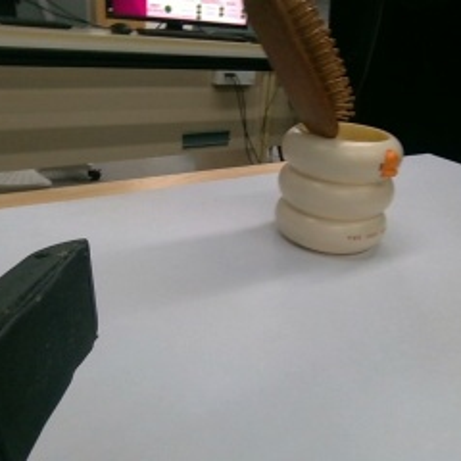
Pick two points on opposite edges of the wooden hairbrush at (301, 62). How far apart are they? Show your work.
Physical size ~ 4.5 cm
Edges: (277, 75), (334, 47)
Size in the image = sqrt((334 - 277)**2 + (75 - 47)**2) = 64 px
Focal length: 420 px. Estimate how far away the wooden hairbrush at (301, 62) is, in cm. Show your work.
Depth = focal length * physical size / size in the image = 420 * 4.5 / 64 = 29.5 cm
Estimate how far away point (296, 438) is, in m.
0.196
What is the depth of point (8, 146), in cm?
132.3
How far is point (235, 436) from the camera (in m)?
0.194
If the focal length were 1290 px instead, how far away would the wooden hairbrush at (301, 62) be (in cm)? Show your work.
Depth = focal length * physical size / size in the image = 1290 * 4.5 / 64 = 90.7 cm
